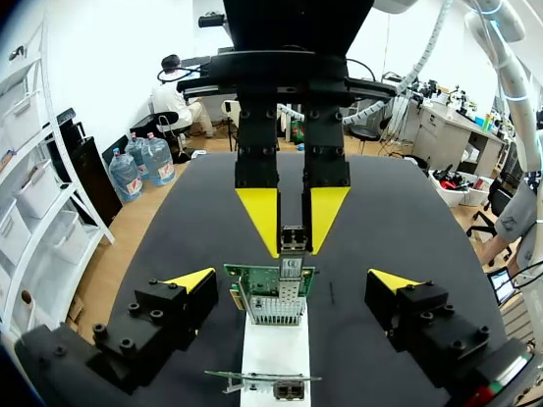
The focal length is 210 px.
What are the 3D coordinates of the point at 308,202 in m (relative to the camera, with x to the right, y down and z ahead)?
(0.021, -0.001, 0.115)

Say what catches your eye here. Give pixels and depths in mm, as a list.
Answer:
- optical module [293, 241]: 118 mm
- metal port [279, 306]: 176 mm

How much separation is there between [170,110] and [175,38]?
1.67 metres

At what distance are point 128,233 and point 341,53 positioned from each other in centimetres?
172.5

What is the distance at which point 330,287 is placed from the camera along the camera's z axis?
10.85 inches

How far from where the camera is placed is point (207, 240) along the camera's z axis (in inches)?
13.81

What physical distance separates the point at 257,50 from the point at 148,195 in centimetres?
193.1

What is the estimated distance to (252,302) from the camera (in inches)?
6.86

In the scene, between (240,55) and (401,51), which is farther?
(401,51)

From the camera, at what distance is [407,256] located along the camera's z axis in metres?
0.30

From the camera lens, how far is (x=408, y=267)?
282 mm

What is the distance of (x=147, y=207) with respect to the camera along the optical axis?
1.55 m

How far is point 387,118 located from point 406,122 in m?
0.94

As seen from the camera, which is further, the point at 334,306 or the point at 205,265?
the point at 205,265

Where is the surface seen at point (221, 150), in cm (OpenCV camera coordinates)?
(-58.2, -60.2, 227.6)

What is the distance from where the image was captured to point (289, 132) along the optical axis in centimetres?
225.7

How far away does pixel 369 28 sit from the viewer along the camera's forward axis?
5.778 ft

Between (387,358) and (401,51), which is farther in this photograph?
(401,51)
